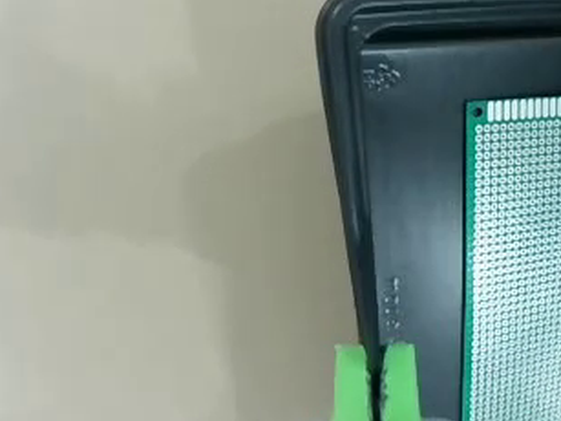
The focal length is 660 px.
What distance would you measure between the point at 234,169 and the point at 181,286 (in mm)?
43

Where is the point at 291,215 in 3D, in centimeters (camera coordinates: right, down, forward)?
(0.3, 0.1, 20.4)

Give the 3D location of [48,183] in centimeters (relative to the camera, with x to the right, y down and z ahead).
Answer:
(-7.6, -0.8, 20.6)

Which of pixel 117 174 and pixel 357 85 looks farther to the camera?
pixel 117 174

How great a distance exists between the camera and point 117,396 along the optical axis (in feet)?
0.740

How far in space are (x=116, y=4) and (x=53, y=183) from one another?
0.060 m

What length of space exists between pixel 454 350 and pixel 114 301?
11.1 centimetres

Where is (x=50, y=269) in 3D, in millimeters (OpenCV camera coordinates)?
(-78, 20, 214)

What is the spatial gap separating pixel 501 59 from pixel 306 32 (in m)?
0.060

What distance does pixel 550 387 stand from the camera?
186 mm

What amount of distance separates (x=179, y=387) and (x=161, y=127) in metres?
0.089

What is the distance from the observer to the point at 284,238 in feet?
0.676

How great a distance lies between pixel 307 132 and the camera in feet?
0.644

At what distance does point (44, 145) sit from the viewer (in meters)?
0.203

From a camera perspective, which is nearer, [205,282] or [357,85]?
[357,85]

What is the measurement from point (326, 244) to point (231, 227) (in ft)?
0.099

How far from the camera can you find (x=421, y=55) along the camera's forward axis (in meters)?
0.152

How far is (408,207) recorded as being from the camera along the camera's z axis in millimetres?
164

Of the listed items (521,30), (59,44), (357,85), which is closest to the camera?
(357,85)

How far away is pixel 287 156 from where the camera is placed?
0.652 ft

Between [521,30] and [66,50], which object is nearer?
[521,30]

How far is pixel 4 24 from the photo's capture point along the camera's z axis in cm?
19.3

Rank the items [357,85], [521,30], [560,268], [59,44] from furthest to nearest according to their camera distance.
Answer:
1. [59,44]
2. [560,268]
3. [521,30]
4. [357,85]
